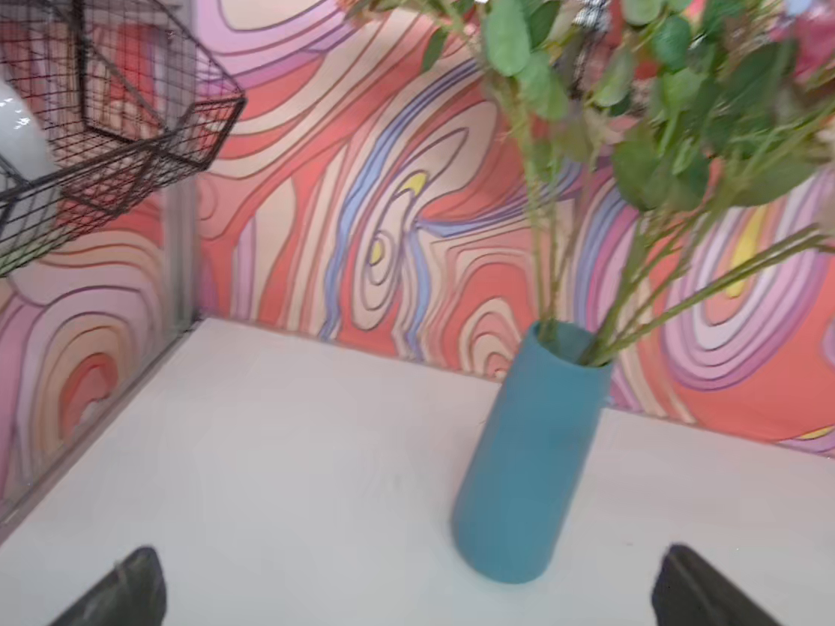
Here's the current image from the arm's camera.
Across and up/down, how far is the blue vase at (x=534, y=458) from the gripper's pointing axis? right by 10.0 cm, down by 19.9 cm
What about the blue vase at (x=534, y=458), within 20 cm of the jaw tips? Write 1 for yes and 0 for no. 0
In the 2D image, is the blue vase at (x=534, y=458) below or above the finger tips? above
